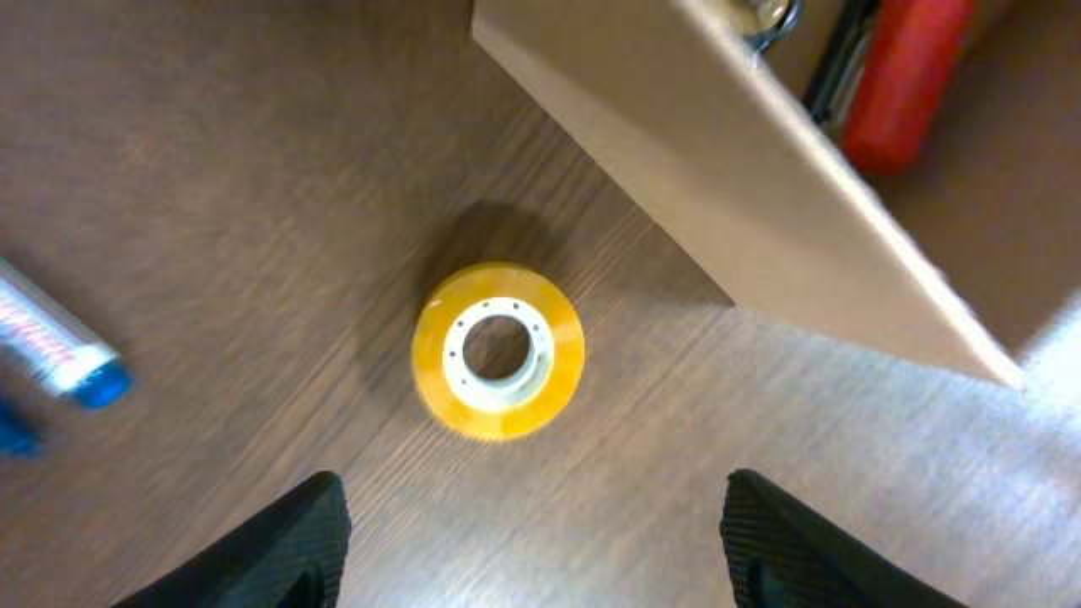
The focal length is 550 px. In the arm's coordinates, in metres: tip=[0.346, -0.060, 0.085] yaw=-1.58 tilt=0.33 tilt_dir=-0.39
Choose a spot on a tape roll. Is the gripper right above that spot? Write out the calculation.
Tape roll: at (500, 407)
Spot straight below the gripper: (502, 359)
Offset right in the image: about -0.002 m
Offset up in the image: about -0.011 m
Image right, in the arm's axes = (cos(yaw), sin(yaw)) = (cos(-1.58), sin(-1.58)) = (-0.009, -1.000)
Image up, in the arm's axes = (-sin(yaw), cos(yaw)) = (1.000, -0.009)
Move = offset right * image right + offset up * image up = -0.002 * (-0.009, -1.000) + (-0.011) * (1.000, -0.009) = (-0.011, 0.002) m
Target = tip + move = (0.346, -0.060) + (-0.011, 0.002) = (0.335, -0.058) m
Length of the move = sqrt((-0.011)^2 + 0.002^2) = 0.011 m
Lined up (within 0.02 m)? 0.011 < 0.02, so yes
